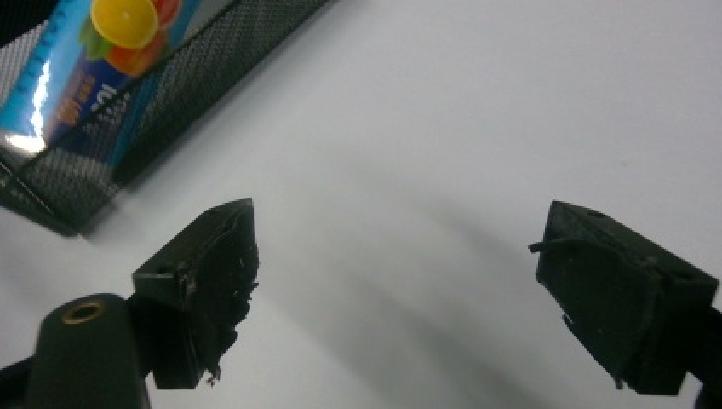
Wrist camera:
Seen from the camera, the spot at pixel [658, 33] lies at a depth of 24.8 cm.
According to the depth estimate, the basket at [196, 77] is 24.8 cm from the camera.
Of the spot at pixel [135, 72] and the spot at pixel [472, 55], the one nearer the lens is the spot at pixel [135, 72].
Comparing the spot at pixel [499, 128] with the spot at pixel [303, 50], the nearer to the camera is the spot at pixel [499, 128].
